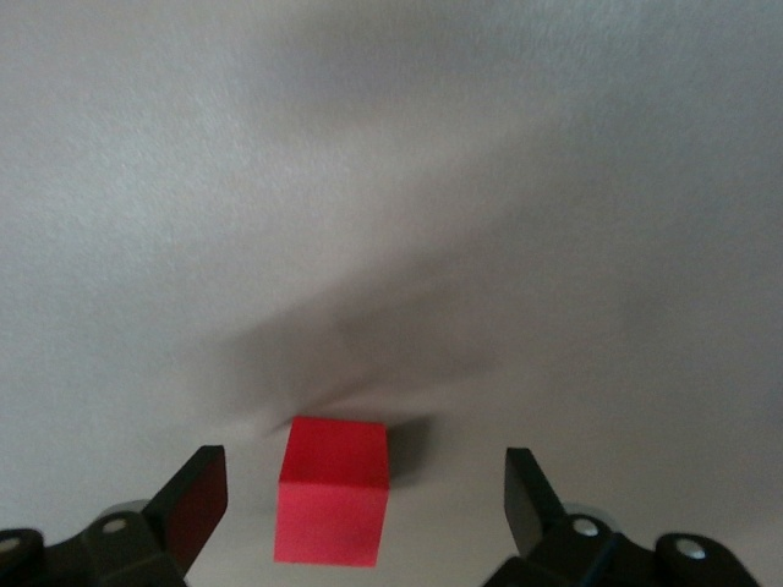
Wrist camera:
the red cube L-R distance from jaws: Left 9 mm
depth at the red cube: 148 mm
